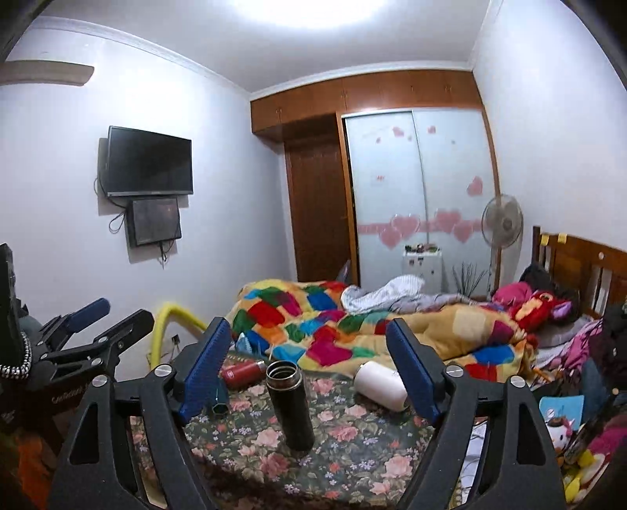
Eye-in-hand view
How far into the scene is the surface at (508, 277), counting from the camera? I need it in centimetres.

163.8cm

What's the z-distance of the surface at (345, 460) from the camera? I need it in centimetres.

33.6cm

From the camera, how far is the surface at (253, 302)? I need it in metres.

1.152m

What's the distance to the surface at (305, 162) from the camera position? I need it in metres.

2.988m

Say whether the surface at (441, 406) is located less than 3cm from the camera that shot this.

No

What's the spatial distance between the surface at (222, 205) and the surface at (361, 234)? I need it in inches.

53.2in

